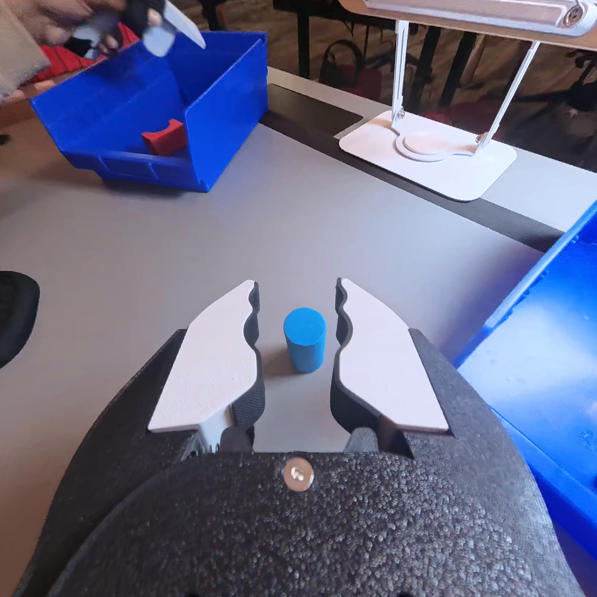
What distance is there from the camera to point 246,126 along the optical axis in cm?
41.4

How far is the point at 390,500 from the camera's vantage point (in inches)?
1.80

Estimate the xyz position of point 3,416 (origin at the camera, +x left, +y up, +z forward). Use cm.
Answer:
(24.6, -9.8, 20.9)

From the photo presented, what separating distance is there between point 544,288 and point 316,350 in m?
0.245

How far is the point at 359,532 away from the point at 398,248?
0.924 feet

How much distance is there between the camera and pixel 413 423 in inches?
2.45

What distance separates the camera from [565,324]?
226 mm

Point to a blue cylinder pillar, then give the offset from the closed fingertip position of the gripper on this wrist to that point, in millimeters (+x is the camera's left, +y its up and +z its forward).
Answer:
(305, 339), offset (-5, -36, 23)

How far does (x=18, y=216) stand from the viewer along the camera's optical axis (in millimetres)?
349

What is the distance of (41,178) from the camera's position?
39.6cm

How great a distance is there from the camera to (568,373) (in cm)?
20.4

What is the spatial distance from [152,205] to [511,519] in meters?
0.423

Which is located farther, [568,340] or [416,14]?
[416,14]

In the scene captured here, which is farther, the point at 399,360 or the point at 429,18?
the point at 429,18

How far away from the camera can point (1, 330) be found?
0.232 meters

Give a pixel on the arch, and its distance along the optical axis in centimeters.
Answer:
(163,139), 38.9 centimeters

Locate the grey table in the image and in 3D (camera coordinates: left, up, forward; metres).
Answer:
(161,242), at (0.169, 0.069, 0.309)

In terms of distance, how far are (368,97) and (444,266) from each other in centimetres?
205.7

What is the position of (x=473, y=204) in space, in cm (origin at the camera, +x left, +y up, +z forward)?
(-22.3, 12.0, 31.8)

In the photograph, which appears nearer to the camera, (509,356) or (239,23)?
(509,356)
